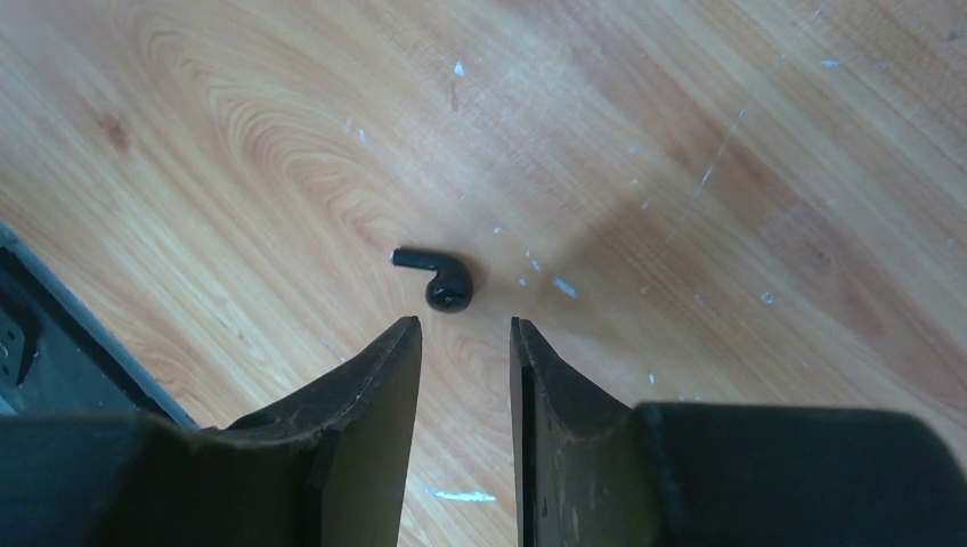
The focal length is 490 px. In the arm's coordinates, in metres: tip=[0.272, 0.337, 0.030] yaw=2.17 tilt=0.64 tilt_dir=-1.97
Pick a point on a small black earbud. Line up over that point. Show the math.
Small black earbud: pixel (452, 285)
Where the gripper would land: (479, 308)
Offset right in the image ≈ -0.006 m
Offset up in the image ≈ 0.010 m
Image right, in the arm's axes = (cos(yaw), sin(yaw)) = (cos(2.17), sin(2.17)) = (-0.564, 0.826)
Image up, in the arm's axes = (-sin(yaw), cos(yaw)) = (-0.826, -0.564)
Move = offset right × image right + offset up × image up = -0.006 × (-0.564, 0.826) + 0.010 × (-0.826, -0.564) = (-0.005, -0.011) m
Goal = tip + move = (0.272, 0.337) + (-0.005, -0.011) = (0.267, 0.326) m
Distance to move = √((-0.005)² + (-0.011)²) = 0.012 m
Lined up before moving (within 0.02 m)? 0.012 < 0.02, so yes
